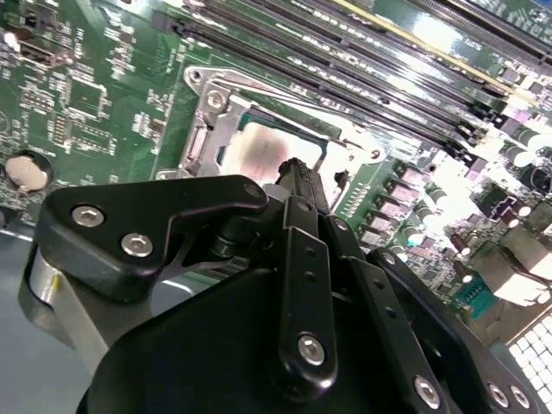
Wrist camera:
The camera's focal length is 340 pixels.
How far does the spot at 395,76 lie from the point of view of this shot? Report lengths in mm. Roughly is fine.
The depth is 154 mm.
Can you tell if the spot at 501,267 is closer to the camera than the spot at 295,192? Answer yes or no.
No.
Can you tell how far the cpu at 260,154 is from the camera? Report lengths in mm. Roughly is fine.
That's 167 mm.
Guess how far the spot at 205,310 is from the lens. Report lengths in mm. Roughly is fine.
Looks like 71 mm.
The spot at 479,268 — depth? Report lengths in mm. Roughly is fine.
202 mm from the camera.
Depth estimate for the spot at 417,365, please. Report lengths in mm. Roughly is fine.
72 mm, roughly.
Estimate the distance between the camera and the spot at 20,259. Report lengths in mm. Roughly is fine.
About 185 mm from the camera.
